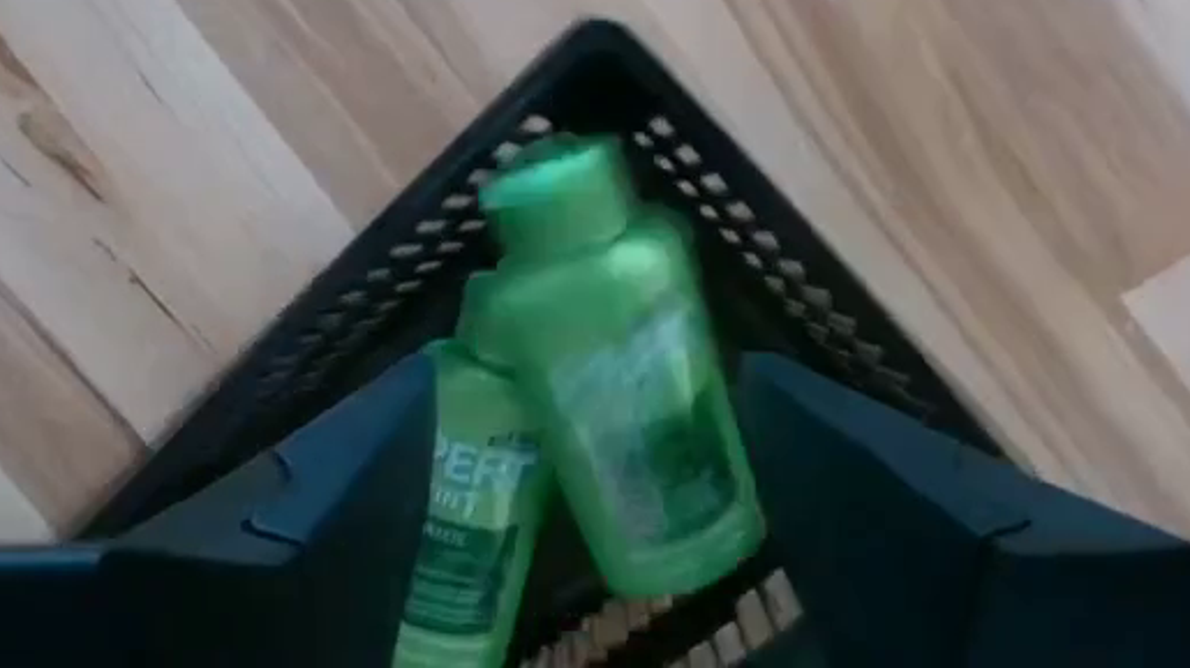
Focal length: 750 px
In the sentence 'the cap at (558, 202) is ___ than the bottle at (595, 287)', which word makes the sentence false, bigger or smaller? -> bigger
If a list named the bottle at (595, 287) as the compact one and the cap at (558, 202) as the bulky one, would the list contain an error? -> yes
